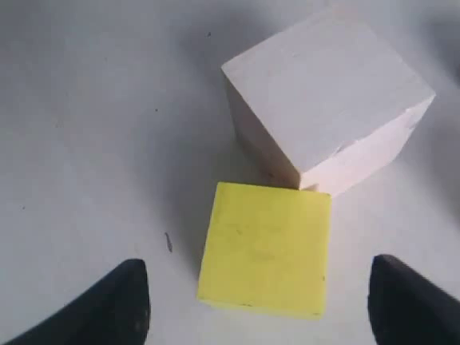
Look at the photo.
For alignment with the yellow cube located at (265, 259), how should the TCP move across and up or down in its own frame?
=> Right by 0.5 cm, then down by 2.9 cm
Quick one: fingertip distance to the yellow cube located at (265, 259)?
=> Around 6.8 cm
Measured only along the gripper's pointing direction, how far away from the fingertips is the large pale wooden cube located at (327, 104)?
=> Around 9.5 cm
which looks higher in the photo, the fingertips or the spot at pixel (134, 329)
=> The fingertips
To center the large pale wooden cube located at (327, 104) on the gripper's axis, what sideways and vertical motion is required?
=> Right by 3.6 cm, then up by 3.9 cm
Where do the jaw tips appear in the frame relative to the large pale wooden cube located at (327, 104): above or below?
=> Below
